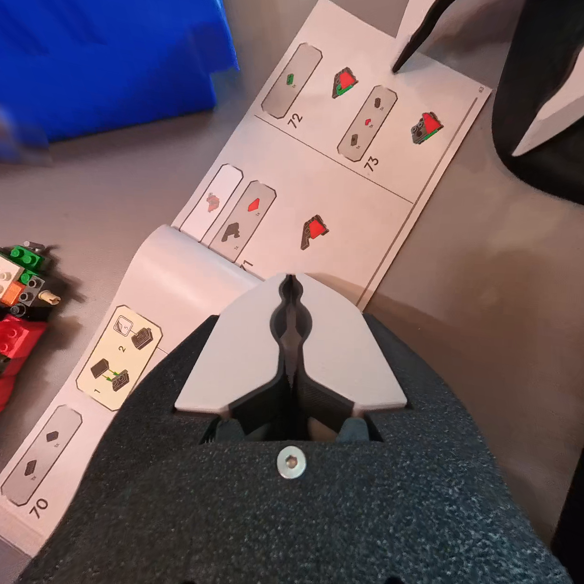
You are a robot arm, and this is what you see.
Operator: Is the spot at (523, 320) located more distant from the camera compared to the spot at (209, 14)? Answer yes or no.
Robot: yes
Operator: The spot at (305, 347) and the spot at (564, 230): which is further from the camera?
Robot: I think the spot at (564, 230).
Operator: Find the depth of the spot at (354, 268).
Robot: Estimated at 0.149 metres.
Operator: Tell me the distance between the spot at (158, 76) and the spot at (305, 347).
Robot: approx 0.157 metres
